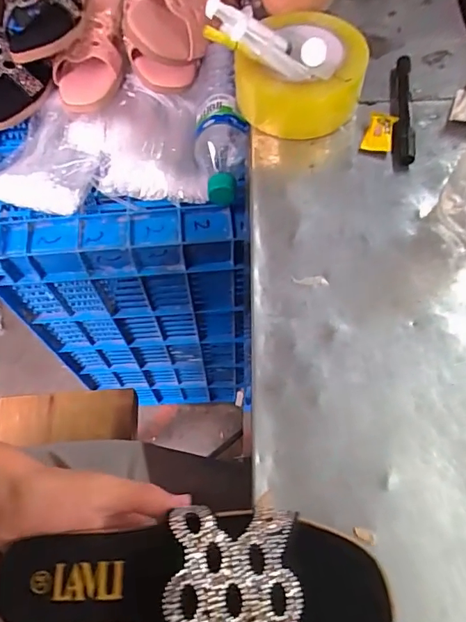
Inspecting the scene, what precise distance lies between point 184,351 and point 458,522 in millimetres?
562

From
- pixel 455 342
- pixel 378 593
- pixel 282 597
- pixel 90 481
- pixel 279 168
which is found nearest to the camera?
pixel 282 597

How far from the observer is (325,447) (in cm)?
32.8

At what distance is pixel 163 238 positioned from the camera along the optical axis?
21.30 inches

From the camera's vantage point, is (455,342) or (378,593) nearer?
(378,593)

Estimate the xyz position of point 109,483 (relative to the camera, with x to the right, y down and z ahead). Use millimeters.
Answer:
(-81, 113, 302)

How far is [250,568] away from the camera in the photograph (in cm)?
24.9

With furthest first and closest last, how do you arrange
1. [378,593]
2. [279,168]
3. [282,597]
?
[279,168]
[378,593]
[282,597]

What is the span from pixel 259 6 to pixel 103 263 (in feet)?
1.14

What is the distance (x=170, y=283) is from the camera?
2.019 feet

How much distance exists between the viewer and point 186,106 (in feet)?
1.96

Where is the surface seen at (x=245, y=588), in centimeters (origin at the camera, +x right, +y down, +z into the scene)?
(0.6, 14.7, 24.3)

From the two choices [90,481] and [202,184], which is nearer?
[90,481]

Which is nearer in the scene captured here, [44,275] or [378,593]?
[378,593]

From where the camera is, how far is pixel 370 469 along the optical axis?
319 millimetres

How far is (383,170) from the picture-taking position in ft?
1.43

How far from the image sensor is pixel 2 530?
30.6 centimetres

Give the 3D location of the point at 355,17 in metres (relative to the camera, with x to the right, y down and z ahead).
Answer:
(0.134, -0.319, 0.523)

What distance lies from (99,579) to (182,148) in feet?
1.50

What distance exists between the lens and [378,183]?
16.93 inches

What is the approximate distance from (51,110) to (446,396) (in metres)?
0.56

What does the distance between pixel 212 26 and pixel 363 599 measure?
43.7cm

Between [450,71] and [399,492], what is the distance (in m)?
0.41
